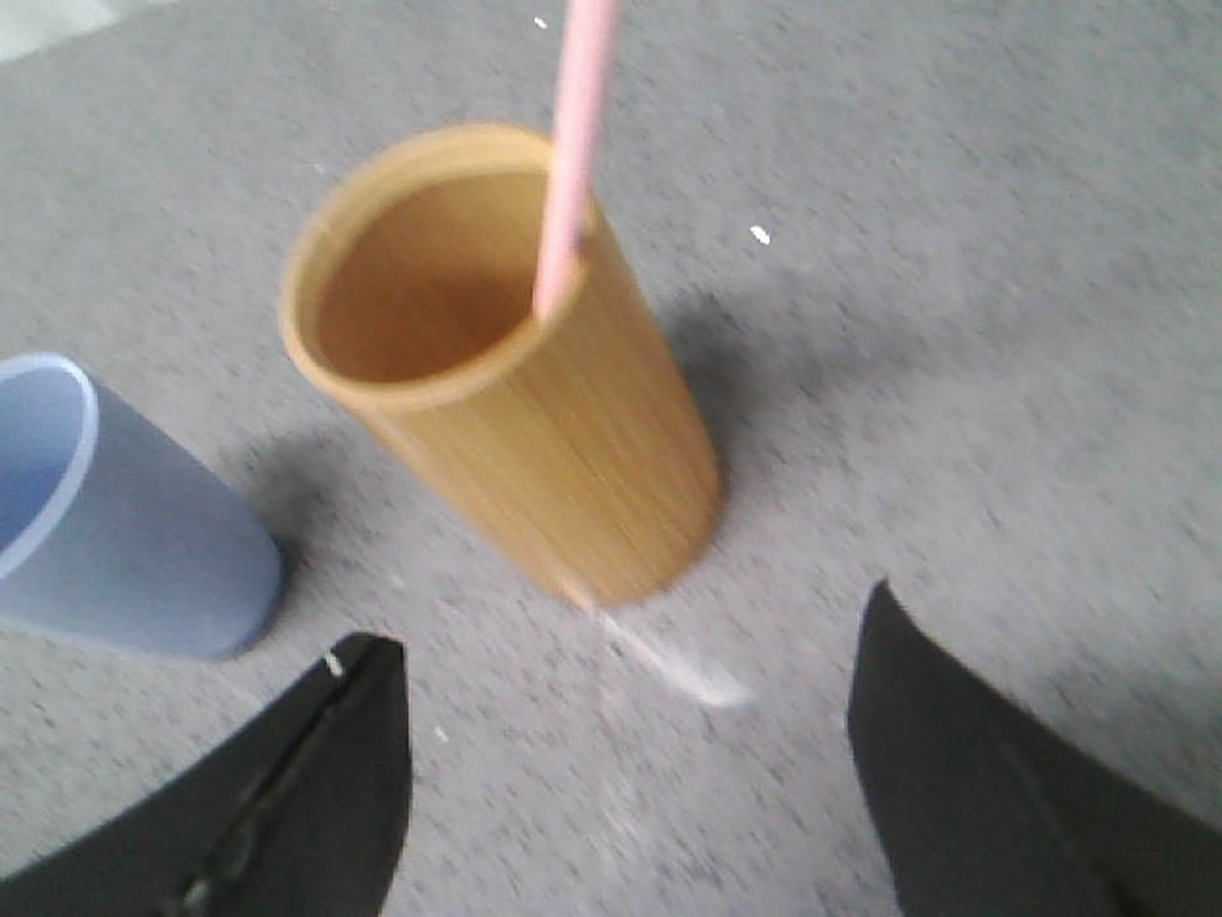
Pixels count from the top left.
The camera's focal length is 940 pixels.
1. Quick check: width of the bamboo holder at (501, 358)? Round it.
7 cm
2. What is the length of the bamboo holder at (501, 358) at its widest or tallest, whichever is longer? Round it.
15 cm
3. How far away from the viewer does the chopstick at (575, 142) sit? Round it.
18 cm
